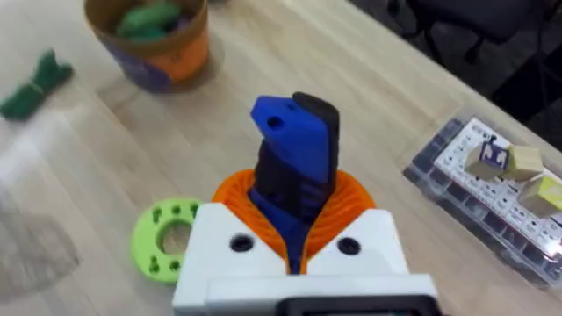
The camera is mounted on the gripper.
> Determine whether the surface at (83, 146) is positioned farther from the camera than the blue handle at pixel (294, 154). Answer yes or no.
Yes.
> Estimate the real-world distance between the surface at (83, 146) and the blue handle at pixel (294, 154). Reply in plain English.
Just about 34.8 cm.
> Can you tell how far the surface at (28, 16) is from the camera? Reply in plain English.
Roughly 47.6 cm from the viewpoint.
> Is it the surface at (204, 225) or the surface at (507, 295) that's farther from the camera? Reply in plain English.
Probably the surface at (507, 295).
> If I'm looking through this camera, how far away is the surface at (18, 249)? Reply in plain English.
33.6 cm.
> What's the distance to the surface at (102, 272) from the camera position? Reply in plain English.
The camera is 33.0 cm from the surface at (102, 272).
> camera to the surface at (493, 269) distance pls
Reply in plain English.
It's about 35.7 cm away.
